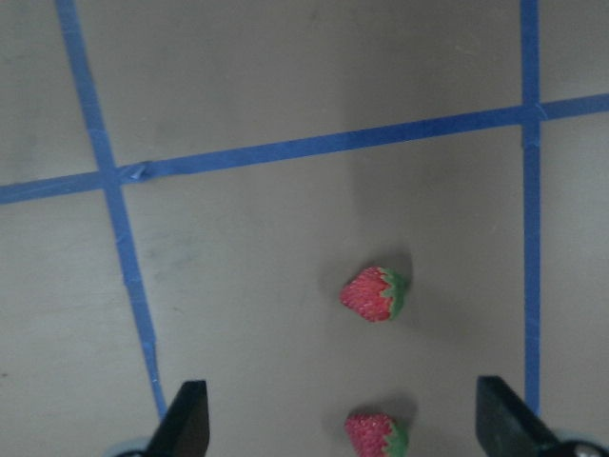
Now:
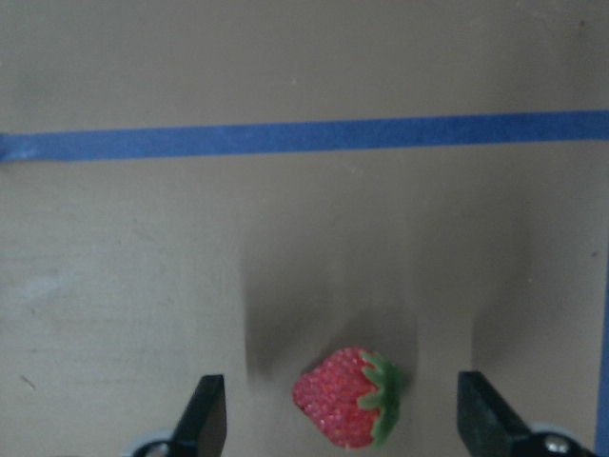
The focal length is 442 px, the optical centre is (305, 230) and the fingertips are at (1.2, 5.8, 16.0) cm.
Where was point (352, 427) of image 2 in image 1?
[378, 308]
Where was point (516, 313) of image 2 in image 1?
[470, 235]
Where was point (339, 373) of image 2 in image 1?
[367, 281]
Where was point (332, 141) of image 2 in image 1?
[350, 143]
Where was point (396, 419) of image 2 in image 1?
[402, 303]
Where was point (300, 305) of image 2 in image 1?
[339, 245]
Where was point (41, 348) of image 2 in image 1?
[184, 288]
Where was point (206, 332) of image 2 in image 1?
[285, 268]
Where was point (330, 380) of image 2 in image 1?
[363, 285]
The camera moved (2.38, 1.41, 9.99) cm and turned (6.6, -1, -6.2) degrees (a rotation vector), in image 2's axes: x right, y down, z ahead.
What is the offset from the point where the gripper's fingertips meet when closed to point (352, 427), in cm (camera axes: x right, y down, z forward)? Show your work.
In image 1: (378, 308)
Lens distortion: small
With the camera's turn undone = (378, 308) rotated by (-6.6, 1, 6.2) degrees = (376, 370)
Disparity in y = 370 - 427 = -57 px
Pixels from centre = 370 - 230 = 140 px
Depth = (focal length · move down - pixels from centre · move ahead) / disparity = (442 · 1.41 - 140 · 9.99) / (-57) = (623.22 - 1398.6) / (-57) = -775.38 / (-57) = 13.6 cm
Right of the camera = (x - centre x) · depth / focal length = (352 - 305) · 13.6 / 442 = 1.4 cm
Down from the camera = (y - centre y) · depth / focal length = (427 - 230) · 13.6 / 442 = 6.1 cm
From the fingertips = (right, down, depth) - fingertips = (1.4, 6.1, 13.6) - (1.2, 5.8, 16.0) = (0.2, 0.3, -2.4) cm
Between the fingers? yes
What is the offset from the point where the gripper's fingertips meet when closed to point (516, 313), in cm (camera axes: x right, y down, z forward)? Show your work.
In image 1: (470, 235)
Lens distortion: small
With the camera's turn undone = (470, 235) rotated by (-6.6, 1, 6.2) degrees = (476, 305)
Disparity in x = 476 - 516 = -40 px
Pixels from centre = 476 - 305 = 171 px
Depth = (focal length · move right - pixels from centre · move ahead) / disparity = (442 · 2.38 - 171 · 9.99) / (-40) = (1051.96 - 1708.29) / (-40) = -656.33 / (-40) = 16.4 cm
Right of the camera = (x - centre x) · depth / focal length = (516 - 305) · 16.4 / 442 = 7.8 cm
Down from the camera = (y - centre y) · depth / focal length = (313 - 230) · 16.4 / 442 = 3.1 cm
From the fingertips = (right, down, depth) - fingertips = (7.8, 3.1, 16.4) - (1.2, 5.8, 16.0) = (6.6, -2.7, 0.4) cm
Between the fingers? no
